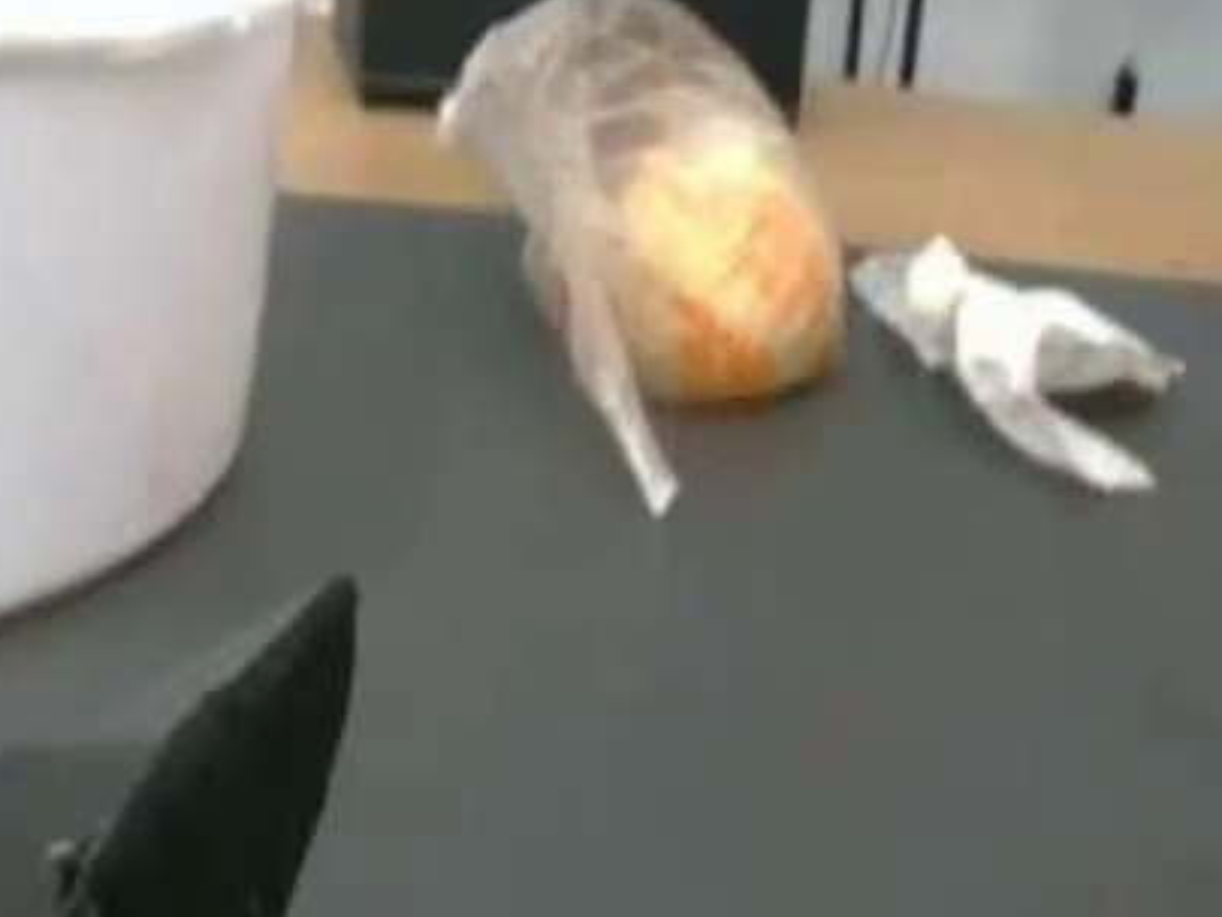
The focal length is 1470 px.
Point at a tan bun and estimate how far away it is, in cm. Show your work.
Location: (725, 294)
Endpoints: (623, 262), (837, 262)
Apparent size = 837 - 623 = 214 px
Actual size ≈ 6.0 cm
Distance = focal length · actual size / apparent size = 1470 · 6.0 / 214 = 41.2 cm
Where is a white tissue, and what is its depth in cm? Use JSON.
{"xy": [1015, 345], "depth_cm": 42.2}
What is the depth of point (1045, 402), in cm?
44.7
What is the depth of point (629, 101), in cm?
39.6
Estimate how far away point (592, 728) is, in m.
0.280
